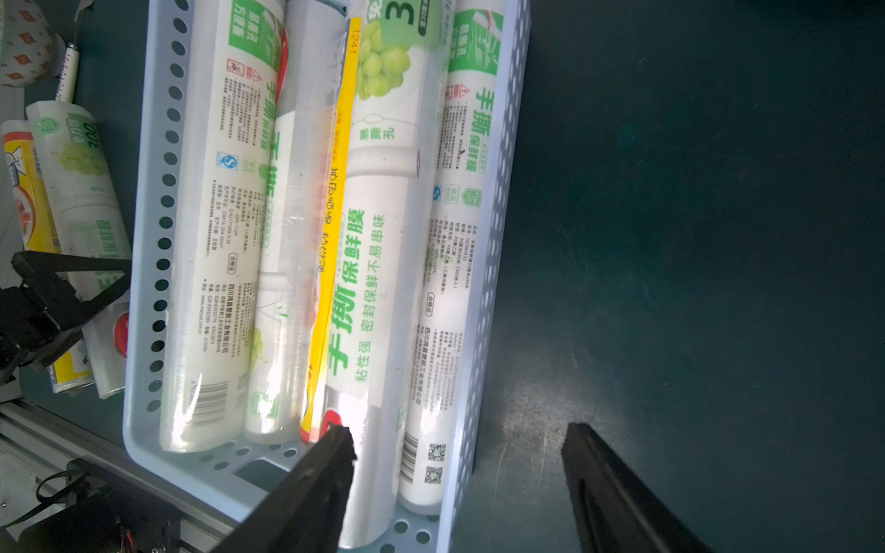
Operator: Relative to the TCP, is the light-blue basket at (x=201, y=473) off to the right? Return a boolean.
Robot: false
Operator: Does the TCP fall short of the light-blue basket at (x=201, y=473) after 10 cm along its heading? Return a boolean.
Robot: false
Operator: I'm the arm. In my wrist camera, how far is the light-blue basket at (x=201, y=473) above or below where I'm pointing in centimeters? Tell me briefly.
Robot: About 12 cm down.
